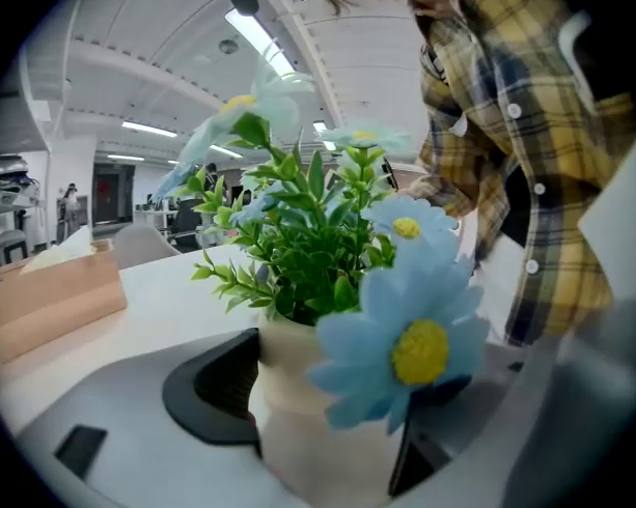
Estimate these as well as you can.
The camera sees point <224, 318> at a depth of 17.1 cm.
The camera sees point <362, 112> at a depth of 225.8 cm.
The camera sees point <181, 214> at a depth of 144.4 cm.
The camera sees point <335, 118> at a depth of 234.4 cm.
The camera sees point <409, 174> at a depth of 389.9 cm.
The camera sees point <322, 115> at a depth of 254.2 cm.
